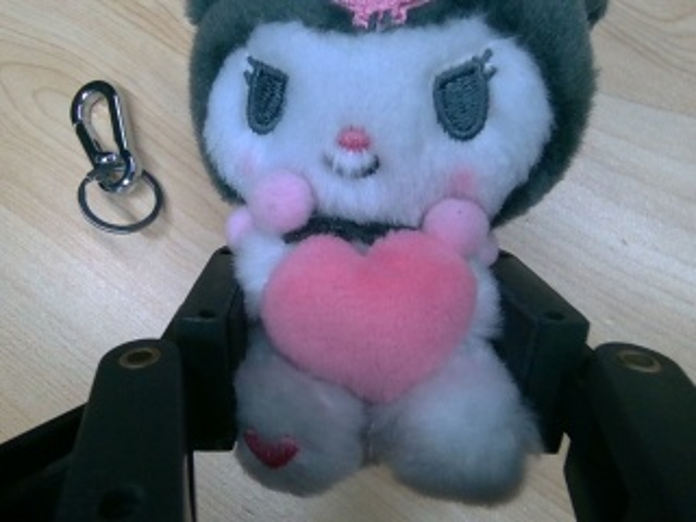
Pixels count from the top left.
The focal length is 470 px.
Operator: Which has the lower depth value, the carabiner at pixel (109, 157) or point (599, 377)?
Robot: Point (599, 377).
